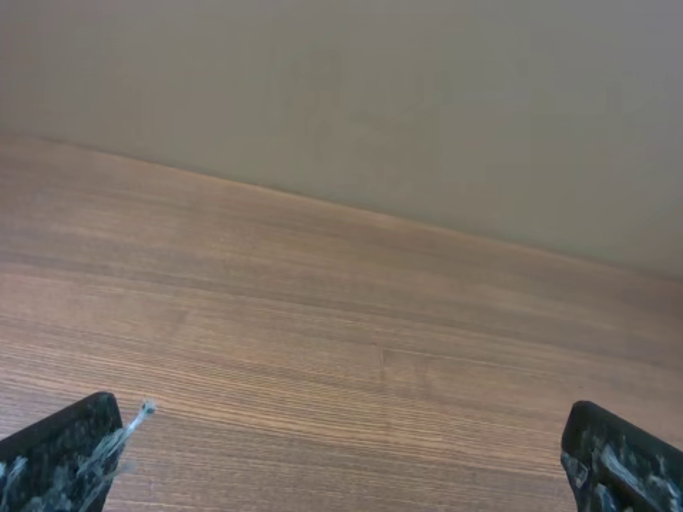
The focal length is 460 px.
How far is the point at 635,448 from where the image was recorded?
0.07 meters

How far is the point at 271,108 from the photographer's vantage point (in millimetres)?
574

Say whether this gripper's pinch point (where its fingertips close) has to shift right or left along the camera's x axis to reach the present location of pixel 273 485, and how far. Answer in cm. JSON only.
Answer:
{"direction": "left", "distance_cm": 3.9}

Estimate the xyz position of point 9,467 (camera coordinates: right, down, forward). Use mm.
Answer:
(-47, 30, 65)

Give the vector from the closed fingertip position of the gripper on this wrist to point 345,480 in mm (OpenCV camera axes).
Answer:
(2, 101, 182)

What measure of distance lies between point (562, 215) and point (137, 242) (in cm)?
55.1

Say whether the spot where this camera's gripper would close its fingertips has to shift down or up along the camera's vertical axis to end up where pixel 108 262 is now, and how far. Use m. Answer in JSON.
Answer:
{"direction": "up", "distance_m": 0.028}

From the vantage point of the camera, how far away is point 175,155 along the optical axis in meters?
0.60

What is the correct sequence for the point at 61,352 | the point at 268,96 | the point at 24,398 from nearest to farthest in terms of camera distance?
the point at 24,398 → the point at 61,352 → the point at 268,96

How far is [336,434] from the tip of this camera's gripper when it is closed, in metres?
0.23

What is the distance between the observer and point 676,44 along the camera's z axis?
1.752 feet

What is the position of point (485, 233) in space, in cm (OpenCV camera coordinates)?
(20.9, -3.2, 66.5)

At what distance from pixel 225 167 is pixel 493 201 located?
14.45 inches

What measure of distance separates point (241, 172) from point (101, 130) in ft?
0.59

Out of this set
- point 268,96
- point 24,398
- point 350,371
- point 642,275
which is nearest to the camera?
point 24,398

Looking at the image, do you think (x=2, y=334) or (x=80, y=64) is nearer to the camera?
(x=2, y=334)

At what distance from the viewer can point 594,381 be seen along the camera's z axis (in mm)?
419

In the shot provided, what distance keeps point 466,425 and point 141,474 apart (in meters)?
0.22

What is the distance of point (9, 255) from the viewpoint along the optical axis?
0.38 meters

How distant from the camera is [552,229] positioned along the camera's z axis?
66.0cm

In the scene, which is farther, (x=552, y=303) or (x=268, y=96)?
(x=268, y=96)

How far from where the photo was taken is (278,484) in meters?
0.27

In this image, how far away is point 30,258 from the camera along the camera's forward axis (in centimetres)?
38.2

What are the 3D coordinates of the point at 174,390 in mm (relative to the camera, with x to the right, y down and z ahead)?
(-109, 88, 303)

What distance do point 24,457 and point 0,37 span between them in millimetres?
640

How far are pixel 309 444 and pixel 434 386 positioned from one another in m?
0.12
